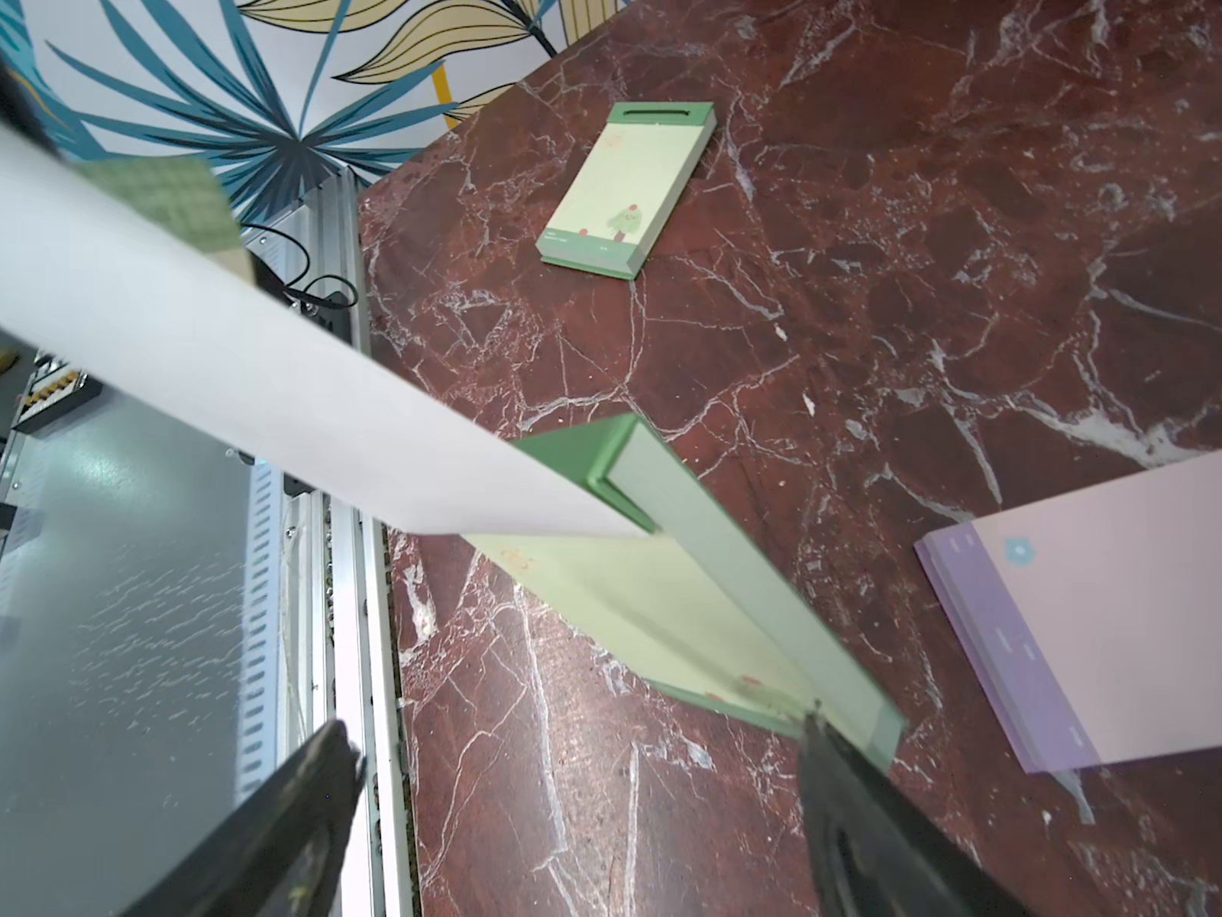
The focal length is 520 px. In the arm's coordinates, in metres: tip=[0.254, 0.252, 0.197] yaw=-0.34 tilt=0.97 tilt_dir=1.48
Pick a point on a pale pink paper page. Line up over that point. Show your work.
Pale pink paper page: at (1165, 584)
Going straight down, the gripper lands at: (703, 733)
Gap right in the image ≈ 0.189 m
Gap up in the image ≈ 0.051 m
Image right, in the arm's axes = (cos(yaw), sin(yaw)) = (cos(-0.34), sin(-0.34)) = (0.943, -0.333)
Image up, in the arm's axes = (-sin(yaw), cos(yaw)) = (0.333, 0.943)
Move = gap right · image right + gap up · image up = 0.189 · (0.943, -0.333) + 0.051 · (0.333, 0.943) = (0.195, -0.015) m
Goal = tip + move = (0.254, 0.252) + (0.195, -0.015) = (0.449, 0.237) m
Distance to move = √(0.195² + (-0.015)²) = 0.196 m
Lined up already (within 0.02 m)? 0.196 ≥ 0.02, so no
